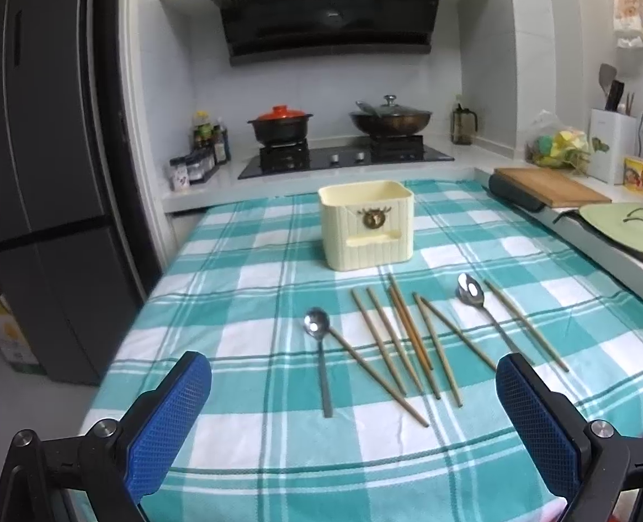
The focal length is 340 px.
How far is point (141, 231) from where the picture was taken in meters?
Approximately 0.965 meters

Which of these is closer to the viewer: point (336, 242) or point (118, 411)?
Point (118, 411)

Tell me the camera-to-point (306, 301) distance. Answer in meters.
Approximately 0.532 meters

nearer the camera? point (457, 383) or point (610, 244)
Point (457, 383)

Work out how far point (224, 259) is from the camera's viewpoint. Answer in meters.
Approximately 0.691 meters

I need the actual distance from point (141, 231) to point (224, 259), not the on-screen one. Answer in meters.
Approximately 0.466 meters

